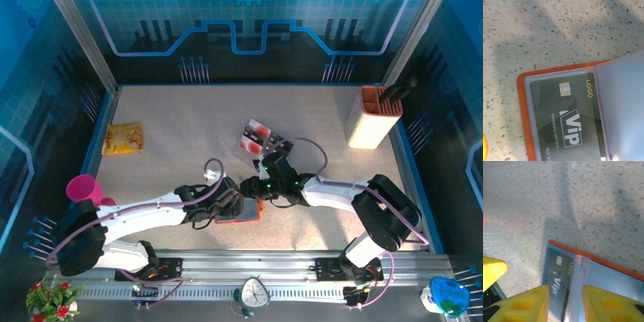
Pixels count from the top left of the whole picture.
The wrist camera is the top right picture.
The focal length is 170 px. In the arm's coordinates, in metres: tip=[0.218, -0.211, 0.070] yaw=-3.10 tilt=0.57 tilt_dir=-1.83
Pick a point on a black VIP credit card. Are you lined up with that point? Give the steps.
Black VIP credit card: at (565, 129)
Where the gripper would land: (561, 126)
Gap right in the image ≈ 0.004 m
Gap up in the image ≈ -0.003 m
Image right, in the arm's axes = (cos(yaw), sin(yaw)) = (cos(-3.10), sin(-3.10)) = (-0.999, -0.042)
Image up, in the arm's axes = (-sin(yaw), cos(yaw)) = (0.042, -0.999)
Move = gap right × image right + gap up × image up = 0.004 × (-0.999, -0.042) + (-0.003) × (0.042, -0.999) = (-0.004, 0.003) m
Goal = tip + move = (0.218, -0.211) + (-0.004, 0.003) = (0.214, -0.208) m
Distance to move = √((-0.004)² + 0.003²) = 0.005 m
Lined up (within 0.02 m)? 0.005 < 0.02, so yes
